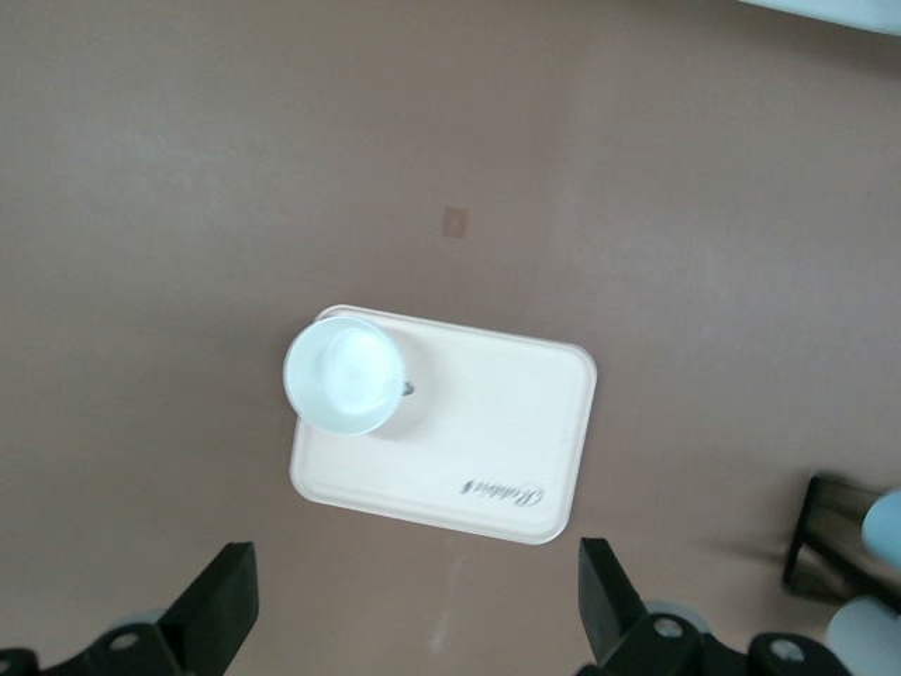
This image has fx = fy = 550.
the cup @ 345,373 left-right offset from the jaws (meters; use signs: + is right) = -0.105
the cup @ 345,373 forward distance from tips along the approach axis (meters) = 0.412
